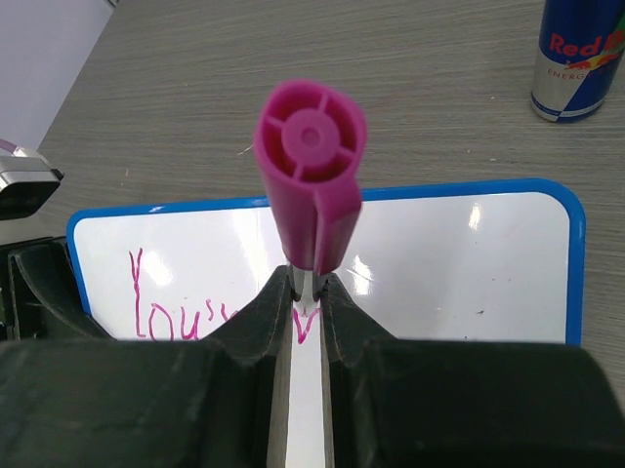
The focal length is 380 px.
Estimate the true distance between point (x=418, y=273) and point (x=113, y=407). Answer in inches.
7 inches

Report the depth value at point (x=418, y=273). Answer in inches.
7 inches

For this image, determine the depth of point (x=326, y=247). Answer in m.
0.07 metres

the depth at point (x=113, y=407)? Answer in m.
0.03 metres

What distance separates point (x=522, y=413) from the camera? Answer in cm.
3 centimetres

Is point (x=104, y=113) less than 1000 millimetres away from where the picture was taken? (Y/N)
Y

